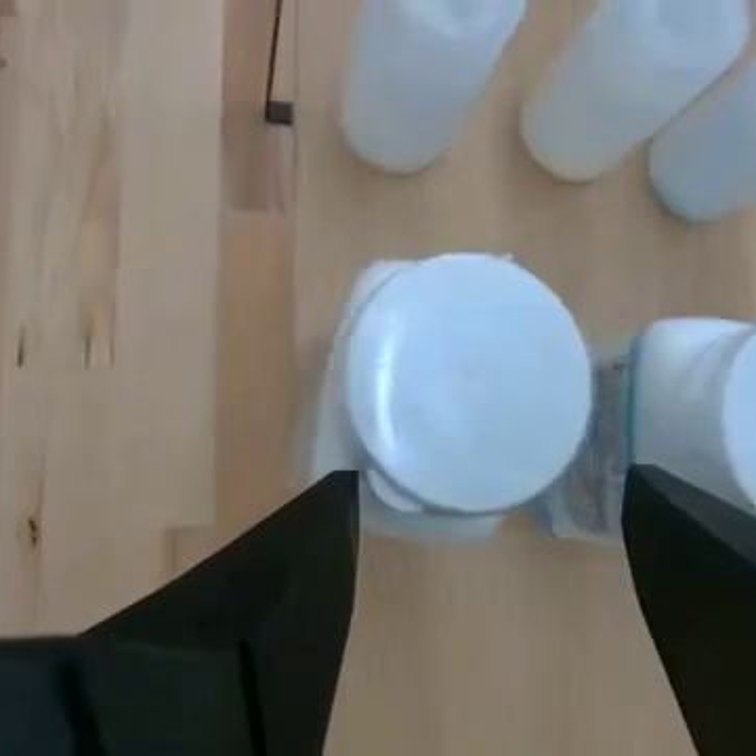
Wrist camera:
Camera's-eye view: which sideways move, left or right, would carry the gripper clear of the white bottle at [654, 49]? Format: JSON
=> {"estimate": "left"}
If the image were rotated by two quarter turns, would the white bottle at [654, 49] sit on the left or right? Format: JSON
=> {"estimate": "left"}
